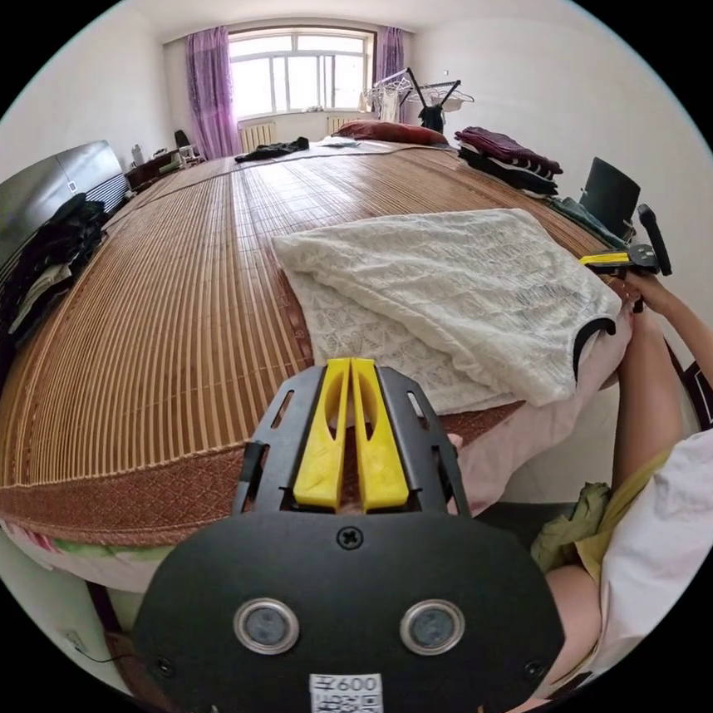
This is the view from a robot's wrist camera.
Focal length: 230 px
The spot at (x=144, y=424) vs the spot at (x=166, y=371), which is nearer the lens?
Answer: The spot at (x=144, y=424).
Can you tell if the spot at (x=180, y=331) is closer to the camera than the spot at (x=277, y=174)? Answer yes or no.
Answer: Yes.
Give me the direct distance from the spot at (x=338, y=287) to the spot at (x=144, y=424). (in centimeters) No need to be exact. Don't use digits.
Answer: Thirty-four centimetres.
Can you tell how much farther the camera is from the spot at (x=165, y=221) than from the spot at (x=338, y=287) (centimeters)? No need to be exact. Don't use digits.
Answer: Twenty-seven centimetres.
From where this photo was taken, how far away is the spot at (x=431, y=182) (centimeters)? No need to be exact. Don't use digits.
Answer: Eighty-three centimetres.
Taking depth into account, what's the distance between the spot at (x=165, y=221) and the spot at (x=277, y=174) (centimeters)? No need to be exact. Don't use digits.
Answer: Fifty-four centimetres.
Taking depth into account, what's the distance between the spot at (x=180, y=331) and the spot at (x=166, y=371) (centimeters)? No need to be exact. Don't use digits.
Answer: Eight centimetres.
